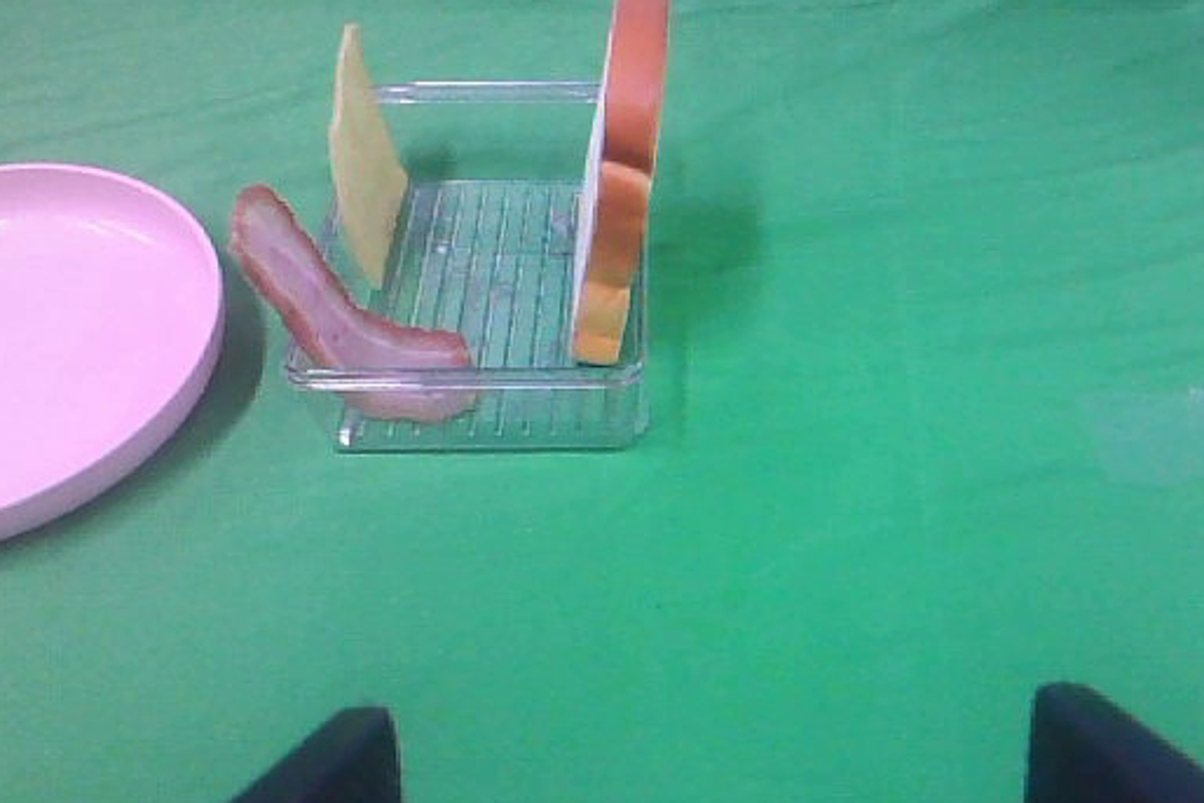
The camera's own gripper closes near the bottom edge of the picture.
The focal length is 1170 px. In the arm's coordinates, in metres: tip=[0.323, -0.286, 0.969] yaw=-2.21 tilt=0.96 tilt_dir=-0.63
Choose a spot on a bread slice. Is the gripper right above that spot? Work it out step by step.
Bread slice: at (624, 165)
Where the gripper would land: below the image
Offset right in the image ≈ -0.023 m
Offset up in the image ≈ 0.288 m
Image right, in the arm's axes = (cos(yaw), sin(yaw)) = (cos(-2.21), sin(-2.21)) = (-0.597, -0.803)
Image up, in the arm's axes = (-sin(yaw), cos(yaw)) = (0.803, -0.597)
Move = offset right × image right + offset up × image up = -0.023 × (-0.597, -0.803) + 0.288 × (0.803, -0.597) = (0.245, -0.153) m
New position = tip + move = (0.323, -0.286) + (0.245, -0.153) = (0.568, -0.439) m
Length of the move = √(0.245² + (-0.153)²) = 0.289 m
Lined up (within 0.02 m)? 0.289 ≥ 0.02, so no
